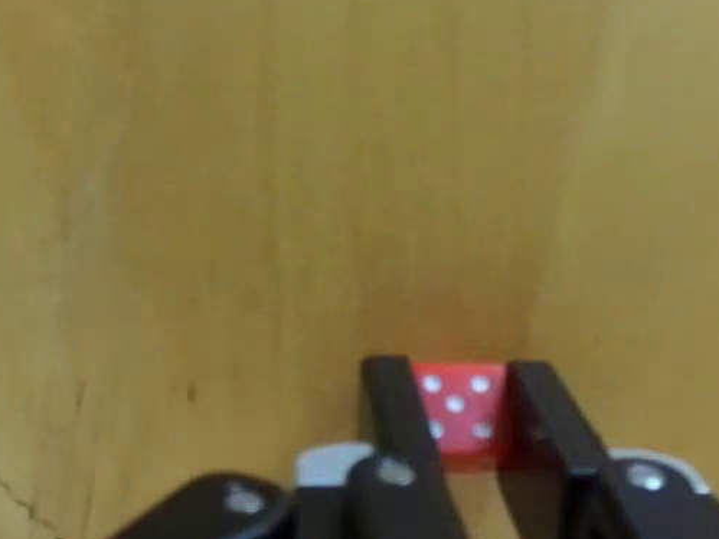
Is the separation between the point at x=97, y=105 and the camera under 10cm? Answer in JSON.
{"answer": false}
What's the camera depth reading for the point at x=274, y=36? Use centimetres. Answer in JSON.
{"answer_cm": 16.9}
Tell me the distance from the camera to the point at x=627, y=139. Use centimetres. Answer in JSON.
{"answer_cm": 17.8}
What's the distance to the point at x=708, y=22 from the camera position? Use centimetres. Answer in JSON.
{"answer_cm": 17.5}
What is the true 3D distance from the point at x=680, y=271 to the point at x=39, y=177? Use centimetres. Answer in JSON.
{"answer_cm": 10.8}
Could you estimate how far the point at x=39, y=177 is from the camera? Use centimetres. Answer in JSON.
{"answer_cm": 17.0}
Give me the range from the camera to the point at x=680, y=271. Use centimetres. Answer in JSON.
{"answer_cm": 18.3}
